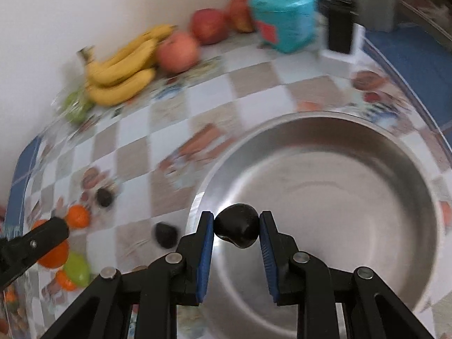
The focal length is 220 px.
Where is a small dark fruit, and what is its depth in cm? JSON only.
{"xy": [237, 225], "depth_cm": 11.4}
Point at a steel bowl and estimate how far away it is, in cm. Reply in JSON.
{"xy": [375, 167], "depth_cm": 18.1}
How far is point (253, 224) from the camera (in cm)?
11.6
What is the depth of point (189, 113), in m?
0.291
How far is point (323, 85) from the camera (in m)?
0.251
